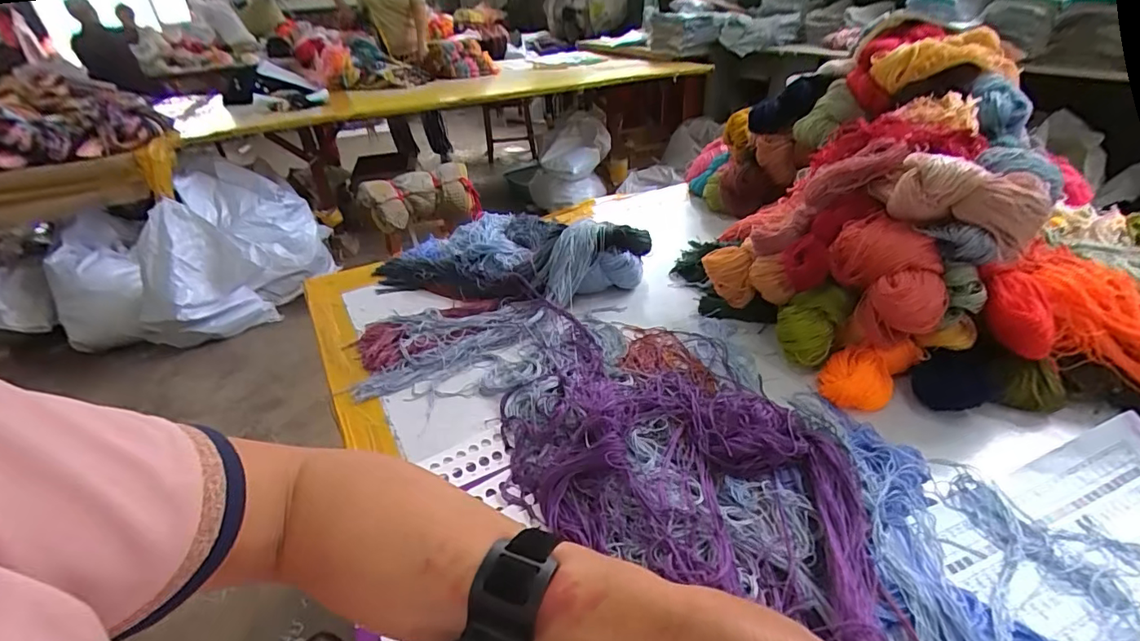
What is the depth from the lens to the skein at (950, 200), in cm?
49.0
